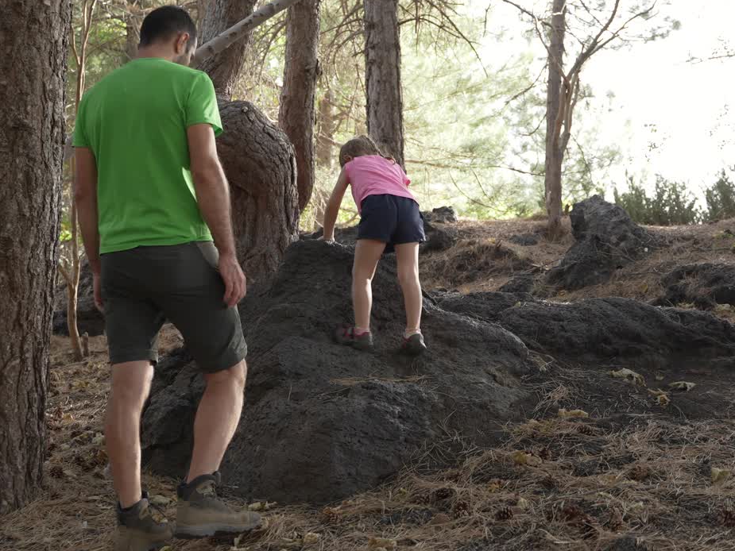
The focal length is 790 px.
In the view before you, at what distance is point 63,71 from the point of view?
388 cm

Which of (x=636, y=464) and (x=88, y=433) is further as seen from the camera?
(x=88, y=433)

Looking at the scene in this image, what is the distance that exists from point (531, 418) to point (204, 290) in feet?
7.27

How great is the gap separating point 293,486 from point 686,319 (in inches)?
140

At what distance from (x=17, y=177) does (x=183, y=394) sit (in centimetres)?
153

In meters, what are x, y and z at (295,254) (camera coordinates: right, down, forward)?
(-0.47, -0.14, 5.21)

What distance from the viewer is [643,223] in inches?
542

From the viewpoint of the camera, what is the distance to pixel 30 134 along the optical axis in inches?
146

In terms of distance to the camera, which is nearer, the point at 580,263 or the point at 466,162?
the point at 580,263

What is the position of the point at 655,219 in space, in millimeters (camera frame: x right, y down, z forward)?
(4923, -960, 13834)

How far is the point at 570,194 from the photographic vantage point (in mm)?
27200

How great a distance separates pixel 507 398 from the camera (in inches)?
180

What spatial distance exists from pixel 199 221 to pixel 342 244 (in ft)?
7.68

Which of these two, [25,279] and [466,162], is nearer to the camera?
[25,279]

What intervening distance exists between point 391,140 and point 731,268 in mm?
4358

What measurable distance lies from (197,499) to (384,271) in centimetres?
256

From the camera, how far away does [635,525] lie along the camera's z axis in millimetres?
3132

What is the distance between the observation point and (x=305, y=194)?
24.7ft

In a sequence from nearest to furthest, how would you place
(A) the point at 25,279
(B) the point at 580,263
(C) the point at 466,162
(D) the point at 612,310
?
(A) the point at 25,279
(D) the point at 612,310
(B) the point at 580,263
(C) the point at 466,162

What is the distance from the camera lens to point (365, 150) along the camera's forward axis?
5.18m

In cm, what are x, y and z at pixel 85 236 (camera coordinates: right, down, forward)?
(-119, -17, 328)

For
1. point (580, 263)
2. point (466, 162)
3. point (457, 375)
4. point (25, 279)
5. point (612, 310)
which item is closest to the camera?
point (25, 279)

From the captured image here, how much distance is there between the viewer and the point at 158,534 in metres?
3.04
